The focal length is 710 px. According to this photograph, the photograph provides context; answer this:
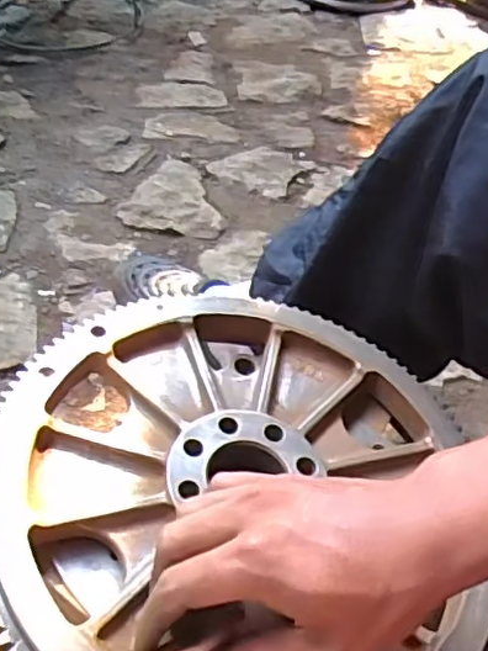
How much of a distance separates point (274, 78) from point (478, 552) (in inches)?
48.32

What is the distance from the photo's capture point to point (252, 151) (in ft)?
3.93

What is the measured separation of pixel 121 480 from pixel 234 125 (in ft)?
3.15

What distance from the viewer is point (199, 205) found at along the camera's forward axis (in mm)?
1068

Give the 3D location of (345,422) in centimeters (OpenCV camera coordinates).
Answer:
(6.9, 6.6, 49.4)

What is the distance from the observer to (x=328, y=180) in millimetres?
1168

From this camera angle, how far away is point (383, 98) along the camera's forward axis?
1.39m

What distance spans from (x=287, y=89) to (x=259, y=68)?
9.4 centimetres

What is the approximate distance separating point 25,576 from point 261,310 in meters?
0.25

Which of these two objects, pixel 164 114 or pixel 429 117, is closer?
pixel 429 117

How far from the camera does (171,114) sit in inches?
49.68

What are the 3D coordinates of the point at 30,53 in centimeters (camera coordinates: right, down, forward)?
(-41.2, -52.4, 133.5)

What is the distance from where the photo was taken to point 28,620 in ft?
1.15

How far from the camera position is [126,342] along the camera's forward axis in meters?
0.48

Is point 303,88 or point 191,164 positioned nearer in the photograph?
point 191,164

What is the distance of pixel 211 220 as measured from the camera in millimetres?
1046

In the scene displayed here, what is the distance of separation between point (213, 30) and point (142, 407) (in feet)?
4.10

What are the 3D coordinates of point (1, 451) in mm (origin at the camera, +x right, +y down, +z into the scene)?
(-143, 75, 411)

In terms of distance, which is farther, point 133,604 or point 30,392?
point 30,392

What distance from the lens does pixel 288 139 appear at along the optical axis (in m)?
1.25

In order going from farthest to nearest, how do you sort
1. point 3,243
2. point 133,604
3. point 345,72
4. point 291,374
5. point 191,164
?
point 345,72 > point 191,164 > point 3,243 > point 291,374 > point 133,604

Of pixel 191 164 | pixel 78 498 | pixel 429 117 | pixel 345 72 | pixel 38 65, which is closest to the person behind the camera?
pixel 78 498

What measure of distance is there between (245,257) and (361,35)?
2.693 ft
